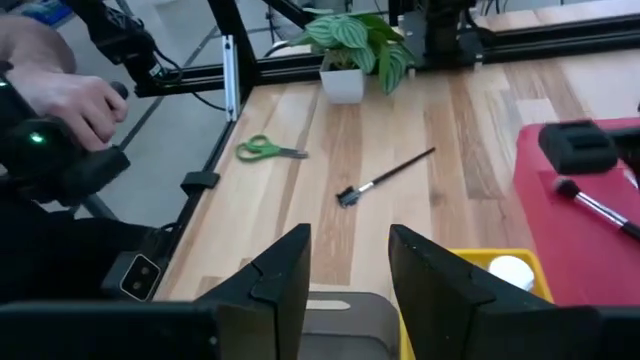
In camera coordinates, the point at (174, 241) has a depth of 43.4 cm.
The point at (548, 333) lies at a distance from the point at (368, 226) of about 35.1 cm.
The estimated depth of the point at (521, 80) from the camera is 51.1 cm.
The point at (368, 226) has a depth from the camera of 39.0 cm.
